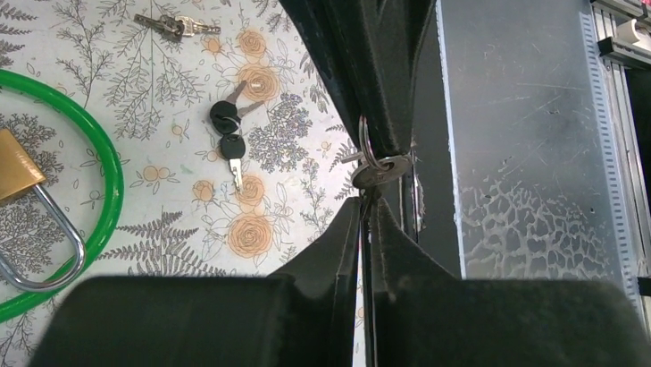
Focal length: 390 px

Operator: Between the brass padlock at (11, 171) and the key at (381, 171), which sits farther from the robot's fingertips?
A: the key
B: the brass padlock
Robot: B
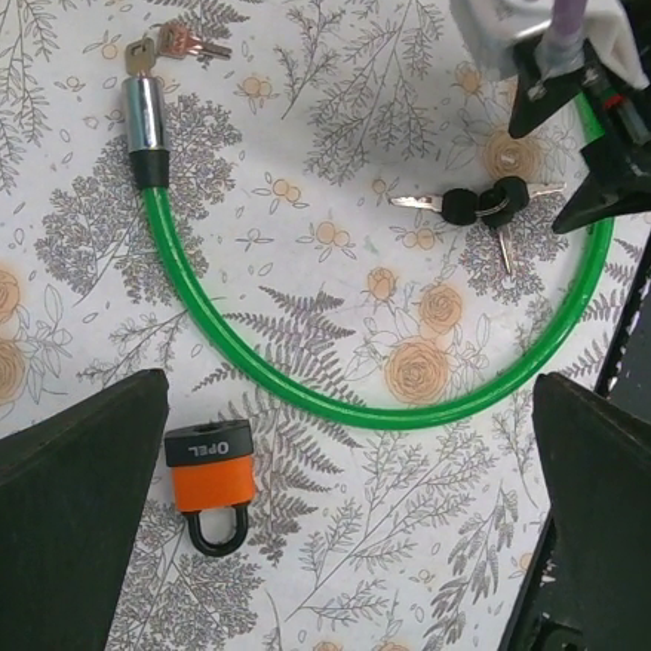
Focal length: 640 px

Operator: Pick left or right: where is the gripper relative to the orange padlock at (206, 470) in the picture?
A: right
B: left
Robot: A
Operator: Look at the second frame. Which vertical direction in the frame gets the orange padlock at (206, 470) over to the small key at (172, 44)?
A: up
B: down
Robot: A
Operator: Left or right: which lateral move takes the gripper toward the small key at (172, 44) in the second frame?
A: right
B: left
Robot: B
